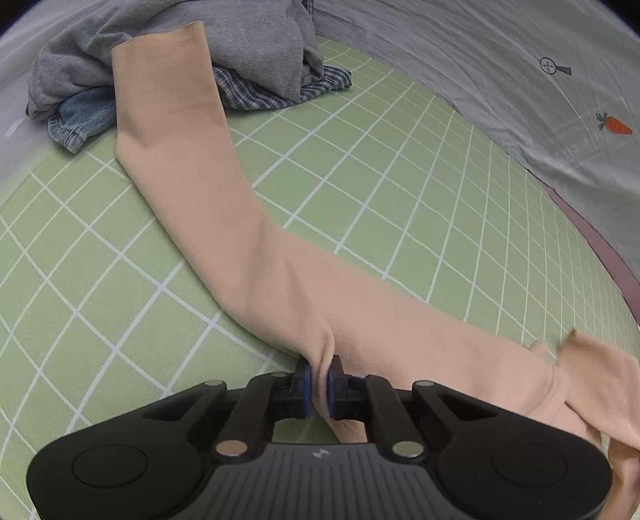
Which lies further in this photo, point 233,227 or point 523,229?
point 523,229

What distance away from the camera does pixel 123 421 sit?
2.45 inches

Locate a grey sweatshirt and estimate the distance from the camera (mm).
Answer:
[256, 43], 185 mm

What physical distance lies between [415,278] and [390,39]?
1.325 ft

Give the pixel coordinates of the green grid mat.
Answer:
(380,180)

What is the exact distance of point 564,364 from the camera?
0.230 metres

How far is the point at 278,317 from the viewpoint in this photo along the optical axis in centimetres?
15.2

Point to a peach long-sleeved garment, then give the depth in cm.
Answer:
[248,248], 16.8 cm

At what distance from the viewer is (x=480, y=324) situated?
21.6 centimetres

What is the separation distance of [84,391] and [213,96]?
0.213 metres

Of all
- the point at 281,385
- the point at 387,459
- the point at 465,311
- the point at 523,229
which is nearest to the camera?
the point at 387,459

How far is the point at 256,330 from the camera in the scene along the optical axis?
15.7cm

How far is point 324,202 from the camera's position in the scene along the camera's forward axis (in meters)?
0.213

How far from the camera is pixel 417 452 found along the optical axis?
57 mm

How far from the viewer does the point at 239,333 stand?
162 millimetres

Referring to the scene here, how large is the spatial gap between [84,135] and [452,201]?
0.337 metres

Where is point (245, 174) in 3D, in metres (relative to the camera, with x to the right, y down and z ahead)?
(-0.054, -0.086, 0.203)

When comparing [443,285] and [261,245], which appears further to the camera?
[443,285]

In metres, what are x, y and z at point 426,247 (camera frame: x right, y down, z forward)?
(0.086, -0.036, 0.227)

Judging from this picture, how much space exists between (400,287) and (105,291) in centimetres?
19.3
